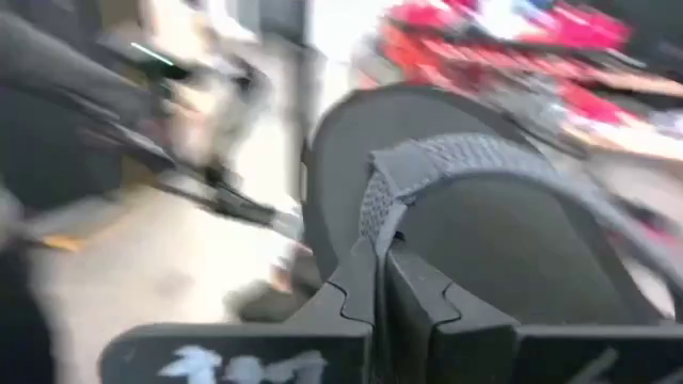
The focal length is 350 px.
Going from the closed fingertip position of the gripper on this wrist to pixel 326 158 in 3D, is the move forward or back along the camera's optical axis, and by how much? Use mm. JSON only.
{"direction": "forward", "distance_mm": 55}

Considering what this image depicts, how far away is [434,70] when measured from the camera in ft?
8.097

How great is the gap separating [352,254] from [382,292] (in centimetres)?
1.3

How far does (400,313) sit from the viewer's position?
0.257 ft

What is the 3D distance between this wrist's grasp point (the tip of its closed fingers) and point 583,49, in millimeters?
2448

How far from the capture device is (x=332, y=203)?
0.149 meters

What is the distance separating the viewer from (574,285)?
4.86 inches

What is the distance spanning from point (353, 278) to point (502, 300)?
73 millimetres

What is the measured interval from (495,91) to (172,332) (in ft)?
8.258

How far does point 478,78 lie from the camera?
2267 millimetres

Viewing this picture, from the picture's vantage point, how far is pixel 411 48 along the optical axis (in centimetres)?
255.5

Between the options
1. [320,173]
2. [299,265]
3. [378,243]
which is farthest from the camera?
[299,265]

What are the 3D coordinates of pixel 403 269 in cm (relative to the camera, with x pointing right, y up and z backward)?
(1.4, -1.7, -8.0)

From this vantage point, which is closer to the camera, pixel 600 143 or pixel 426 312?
pixel 426 312

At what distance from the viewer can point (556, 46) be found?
77.29 inches

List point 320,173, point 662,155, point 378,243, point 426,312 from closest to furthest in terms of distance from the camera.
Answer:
point 426,312
point 378,243
point 320,173
point 662,155

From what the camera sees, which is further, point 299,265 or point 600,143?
point 600,143

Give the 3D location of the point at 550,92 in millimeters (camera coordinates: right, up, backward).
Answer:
(1257, 620, -2073)

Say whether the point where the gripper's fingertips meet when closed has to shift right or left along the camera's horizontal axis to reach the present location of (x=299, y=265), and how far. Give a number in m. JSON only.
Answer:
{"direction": "left", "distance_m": 0.099}

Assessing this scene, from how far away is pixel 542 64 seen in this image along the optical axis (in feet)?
6.671

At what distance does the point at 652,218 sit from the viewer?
228.7 cm

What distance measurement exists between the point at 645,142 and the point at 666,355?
103.89 inches

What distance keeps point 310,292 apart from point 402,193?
22.16 inches

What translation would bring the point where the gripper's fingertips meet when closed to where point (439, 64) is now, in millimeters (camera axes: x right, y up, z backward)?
(671, 938, -2321)

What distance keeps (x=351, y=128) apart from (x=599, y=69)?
248.9 cm

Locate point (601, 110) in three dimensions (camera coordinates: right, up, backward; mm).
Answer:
(1661, 541, -2192)

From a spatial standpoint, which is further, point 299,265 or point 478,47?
point 478,47
